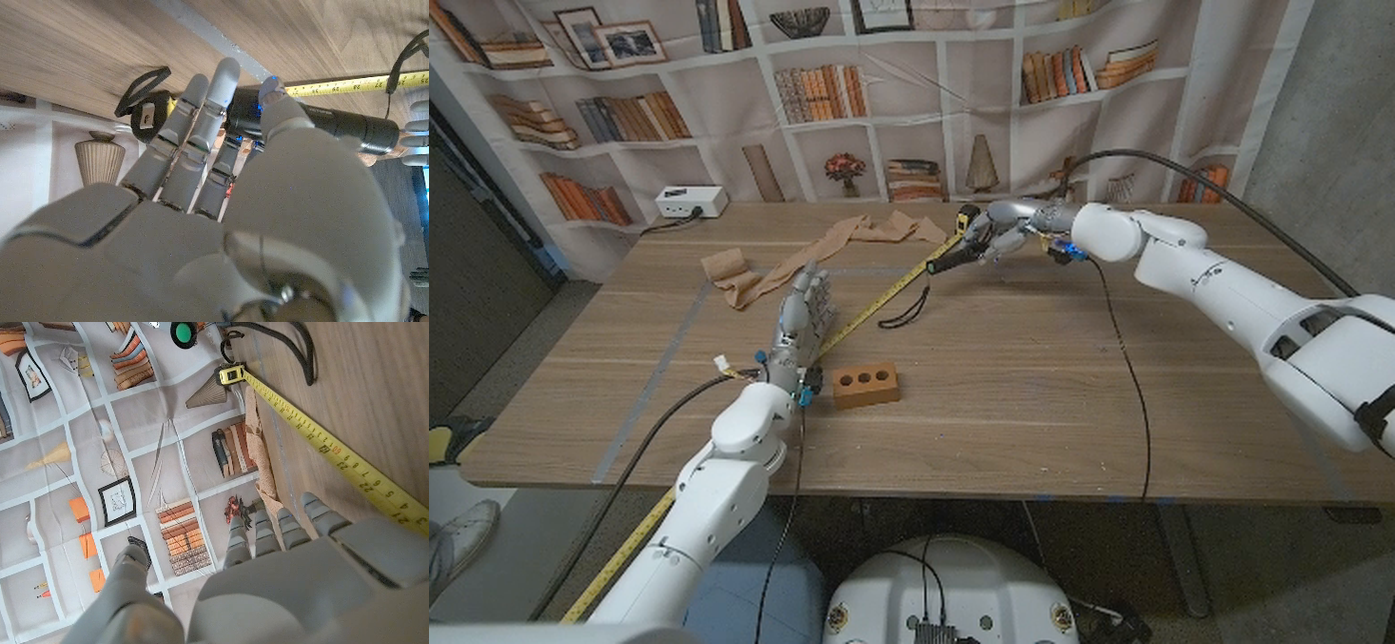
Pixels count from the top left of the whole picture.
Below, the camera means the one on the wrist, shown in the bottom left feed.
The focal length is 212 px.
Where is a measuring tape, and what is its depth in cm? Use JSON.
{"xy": [350, 465], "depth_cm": 14.3}
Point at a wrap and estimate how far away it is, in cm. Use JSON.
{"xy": [263, 473], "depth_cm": 43.0}
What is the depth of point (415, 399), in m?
0.093
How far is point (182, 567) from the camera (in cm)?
59.7
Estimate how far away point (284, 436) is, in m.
0.294
